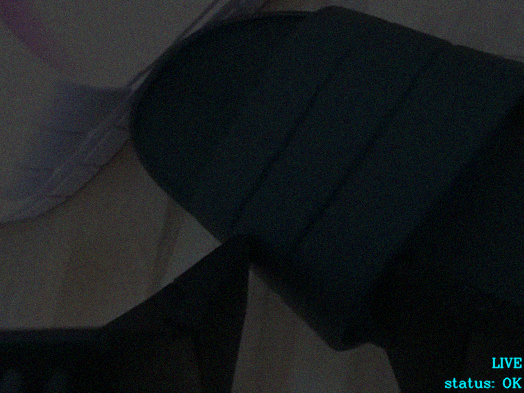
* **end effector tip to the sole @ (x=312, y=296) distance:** 0.6 in
